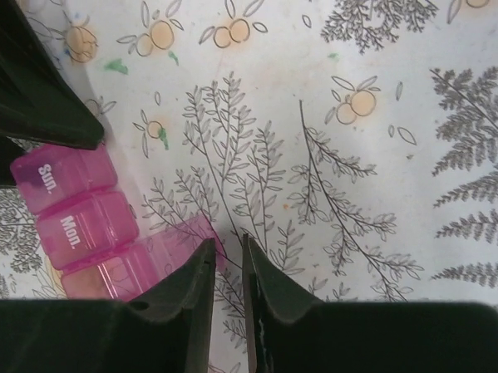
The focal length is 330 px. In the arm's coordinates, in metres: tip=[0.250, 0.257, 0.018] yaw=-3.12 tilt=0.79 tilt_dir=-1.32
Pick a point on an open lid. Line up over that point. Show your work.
Open lid: at (184, 235)
Spot straight below the gripper: (231, 242)
Offset right in the picture ≈ -0.025 m
Offset up in the picture ≈ 0.002 m
Picture right, in the arm's axes = (cos(yaw), sin(yaw)) = (cos(-3.12), sin(-3.12)) = (-1.000, -0.022)
Picture up, in the arm's axes = (-sin(yaw), cos(yaw)) = (0.022, -1.000)
Move = offset right × picture right + offset up × picture up = -0.025 × (-1.000, -0.022) + 0.002 × (0.022, -1.000) = (0.025, -0.001) m
New position = tip + move = (0.250, 0.257) + (0.025, -0.001) = (0.275, 0.256) m
Distance to move = √(0.025² + (-0.001)²) = 0.025 m
Lined up before moving (within 0.02 m)? 0.025 ≥ 0.02, so no
